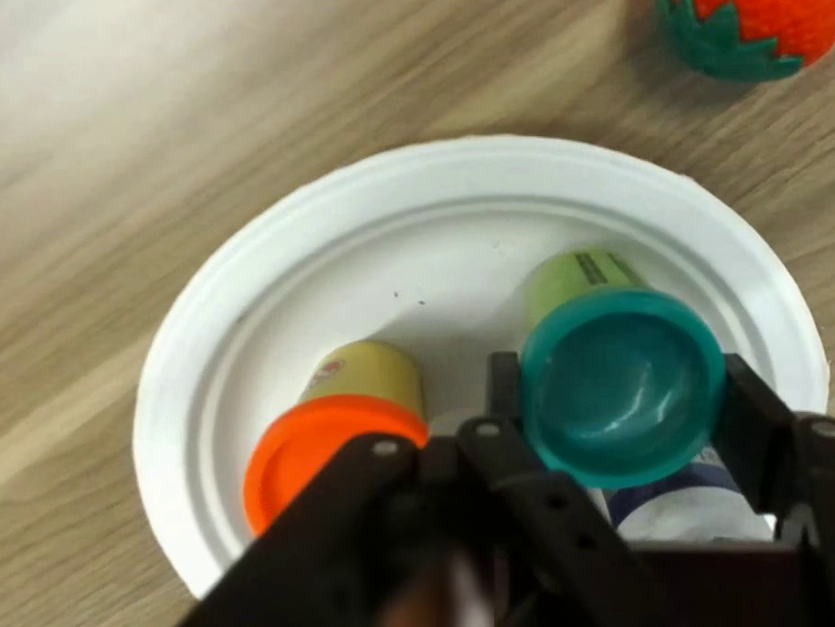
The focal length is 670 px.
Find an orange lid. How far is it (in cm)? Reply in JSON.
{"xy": [314, 429], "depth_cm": 16.2}
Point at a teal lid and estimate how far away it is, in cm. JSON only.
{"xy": [619, 356], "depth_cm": 16.2}
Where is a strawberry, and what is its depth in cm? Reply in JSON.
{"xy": [753, 20], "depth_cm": 14.5}
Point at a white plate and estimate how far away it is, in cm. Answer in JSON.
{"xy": [392, 255], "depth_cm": 19.8}
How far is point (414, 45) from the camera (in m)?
0.177
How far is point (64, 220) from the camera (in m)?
0.187
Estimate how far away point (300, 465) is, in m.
0.167
